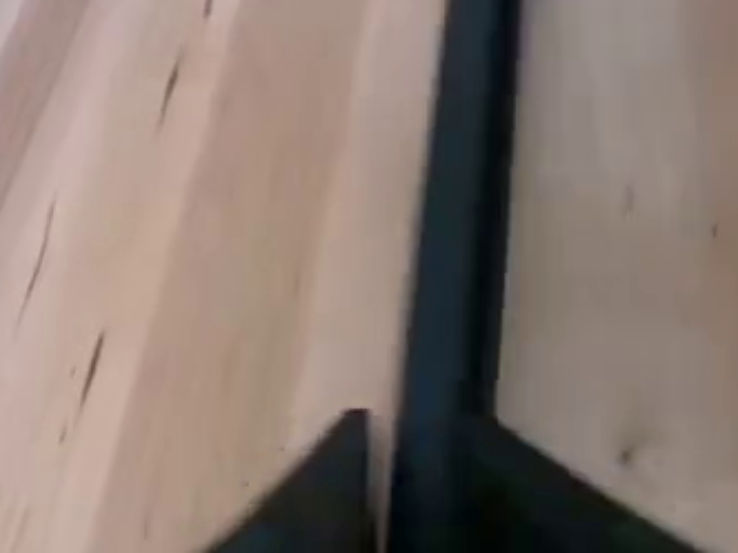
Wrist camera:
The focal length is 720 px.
- Less than 5 centimeters from the camera: is that where the spot at column 567, row 494 is?
- No.
- What is the distance between the camera and the spot at column 583, row 172? Use a full sentence.
- The picture puts the spot at column 583, row 172 at a depth of 18.3 centimeters.
- distance from camera to the spot at column 334, row 336? Use a full sentence.
- The camera is separated from the spot at column 334, row 336 by 17.7 centimeters.
- The spot at column 639, row 267 and the spot at column 545, row 61: which one is nearer to the camera? Use a full sentence.
- In the depth comparison of the spot at column 639, row 267 and the spot at column 545, row 61, the closer one is the spot at column 639, row 267.
